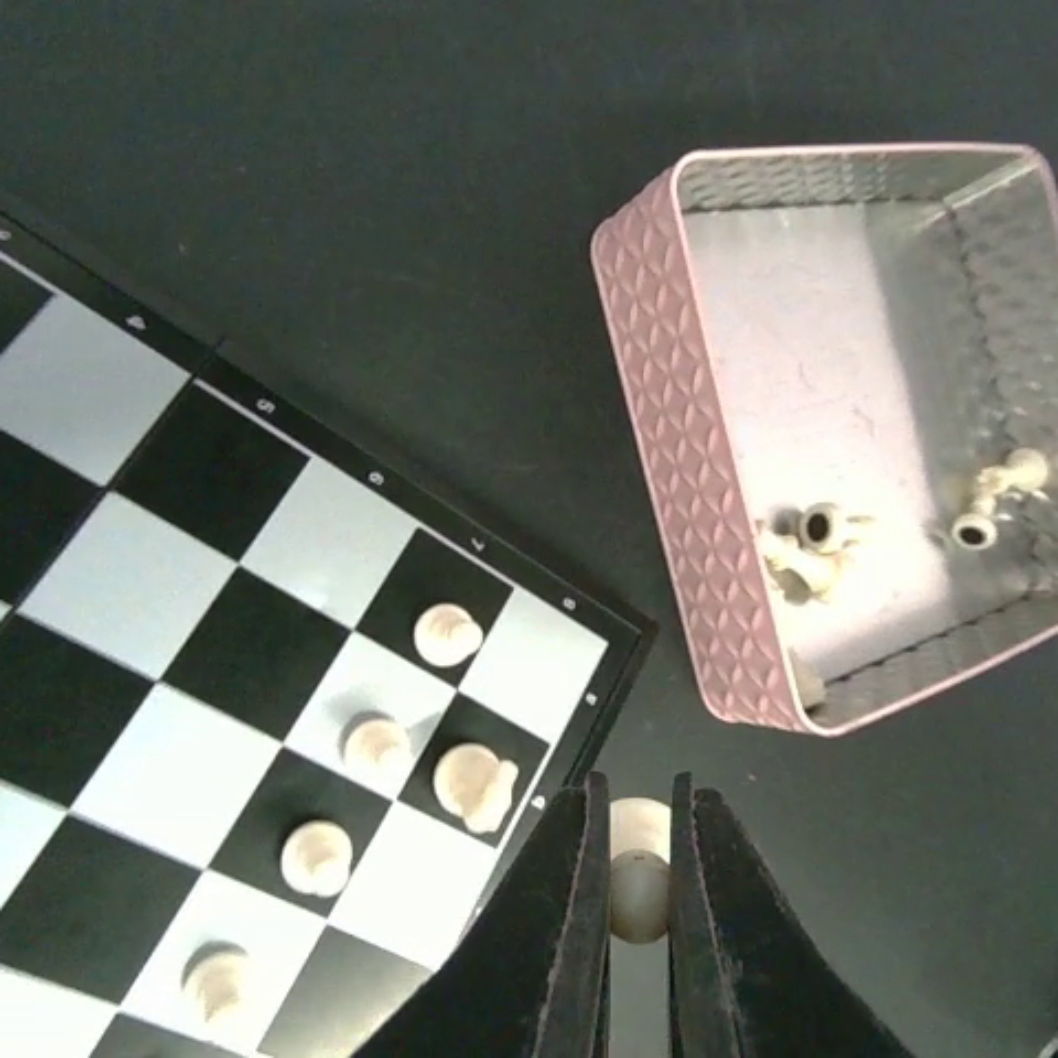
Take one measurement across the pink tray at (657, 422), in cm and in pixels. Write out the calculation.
True size ≈ 17.5 cm
Edges: (805, 149), (937, 690)
Size in the image = √((937 - 805)² + (690 - 149)²) = 557 px
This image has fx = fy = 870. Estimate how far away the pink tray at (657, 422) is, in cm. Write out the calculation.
Distance = focal length × true size / size in the image = 870 × 17.5 / 557 = 27.3 cm
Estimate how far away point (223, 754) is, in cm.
20.0
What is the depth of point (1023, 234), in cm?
32.8
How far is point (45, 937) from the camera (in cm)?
18.1
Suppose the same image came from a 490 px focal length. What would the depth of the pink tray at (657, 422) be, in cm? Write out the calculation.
Distance = focal length × true size / size in the image = 490 × 17.5 / 557 = 15.4 cm
